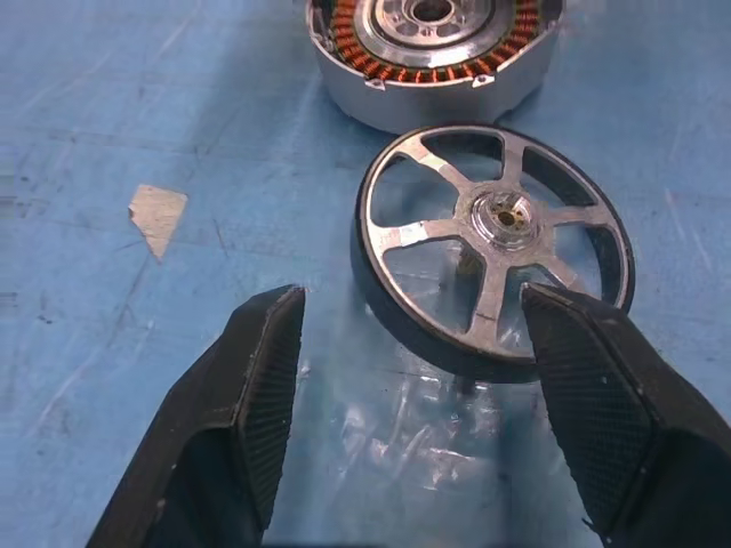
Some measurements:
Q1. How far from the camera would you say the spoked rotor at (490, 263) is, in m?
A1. 0.13 m

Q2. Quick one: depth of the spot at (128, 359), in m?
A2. 0.15 m

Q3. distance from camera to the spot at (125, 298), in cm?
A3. 16 cm

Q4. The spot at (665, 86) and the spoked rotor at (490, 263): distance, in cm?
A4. 11 cm

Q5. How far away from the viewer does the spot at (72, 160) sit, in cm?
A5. 19 cm

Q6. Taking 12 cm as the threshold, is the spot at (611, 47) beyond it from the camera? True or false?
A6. True

